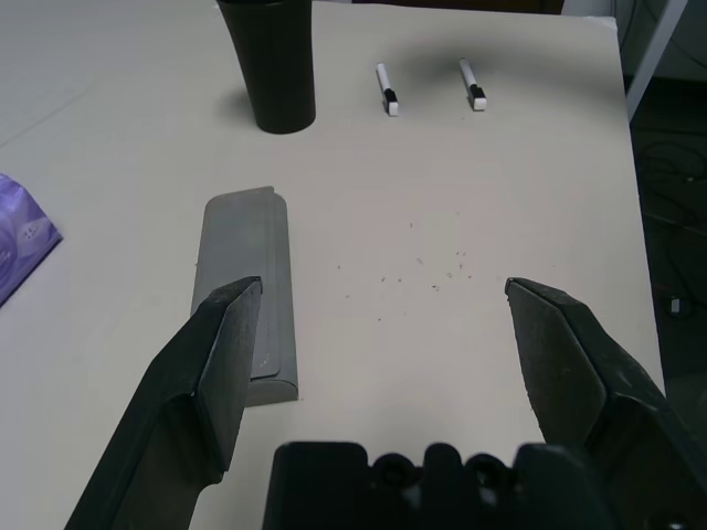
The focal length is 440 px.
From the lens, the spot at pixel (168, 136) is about 16.6 in away.
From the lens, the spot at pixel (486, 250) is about 11.7 in away.
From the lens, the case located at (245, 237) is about 11.0 in away.
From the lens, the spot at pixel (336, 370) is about 9.5 in away.
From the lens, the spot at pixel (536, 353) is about 4.1 in away.
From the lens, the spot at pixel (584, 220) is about 12.3 in away.
